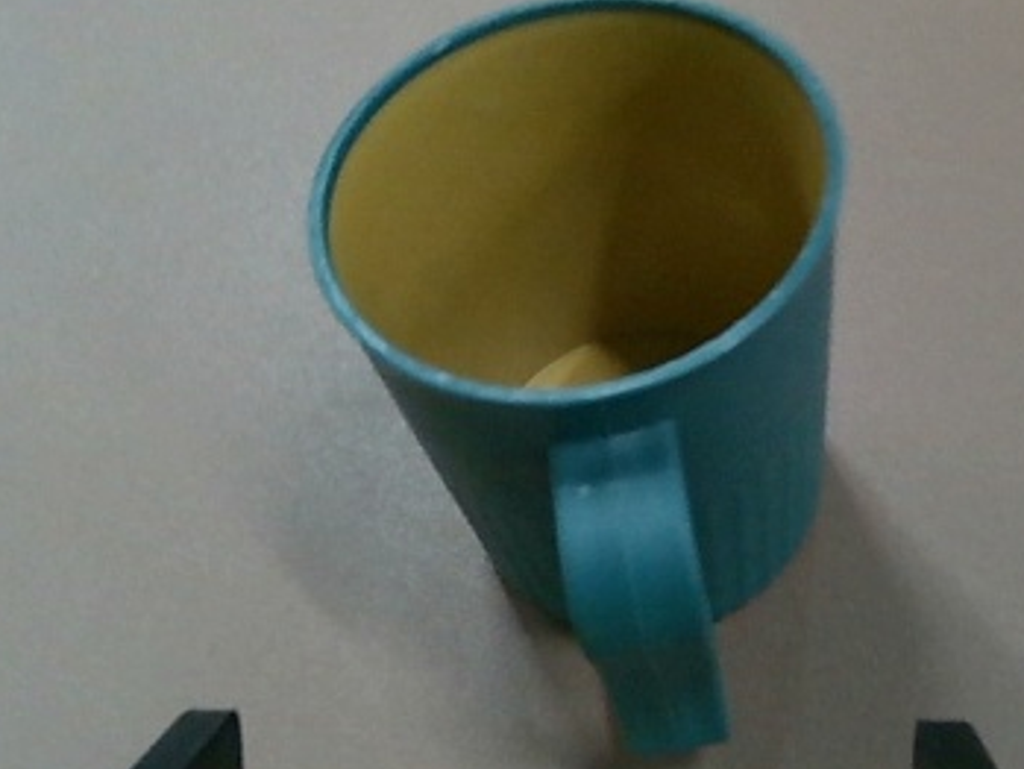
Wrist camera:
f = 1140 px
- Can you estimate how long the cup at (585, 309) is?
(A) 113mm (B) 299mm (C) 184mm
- (A) 113mm
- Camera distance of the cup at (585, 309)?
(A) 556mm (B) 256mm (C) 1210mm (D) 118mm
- (B) 256mm
